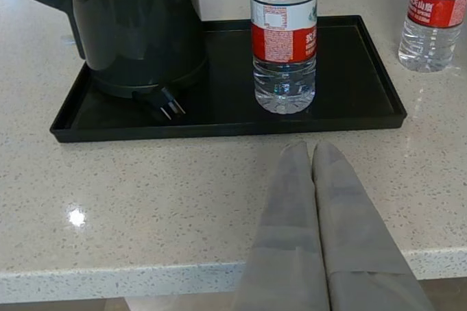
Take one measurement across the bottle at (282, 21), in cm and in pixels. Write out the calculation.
Physical size ≈ 5.9 cm
Endpoints: (252, 21), (316, 21)
Apparent size = 316 - 252 = 64 px
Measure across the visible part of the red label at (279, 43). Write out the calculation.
Physical size ≈ 6.0 cm
Endpoints: (252, 43), (315, 45)
Apparent size = sqrt((315 - 252)^2 + (45 - 43)^2) = 63 px
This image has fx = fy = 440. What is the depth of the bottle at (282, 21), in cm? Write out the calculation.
Depth = focal length * physical size / apparent size = 440 * 5.9 / 64 = 40.6 cm
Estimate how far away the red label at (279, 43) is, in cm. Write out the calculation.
Depth = focal length * physical size / apparent size = 440 * 6.0 / 63 = 41.9 cm
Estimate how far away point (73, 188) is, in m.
0.391
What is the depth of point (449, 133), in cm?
44.6
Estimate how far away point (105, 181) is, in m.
0.397
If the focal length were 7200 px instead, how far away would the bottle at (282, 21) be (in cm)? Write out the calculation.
Depth = focal length * physical size / apparent size = 7200 * 5.9 / 64 = 663.8 cm
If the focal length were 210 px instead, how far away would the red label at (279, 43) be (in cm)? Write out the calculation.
Depth = focal length * physical size / apparent size = 210 * 6.0 / 63 = 20.0 cm
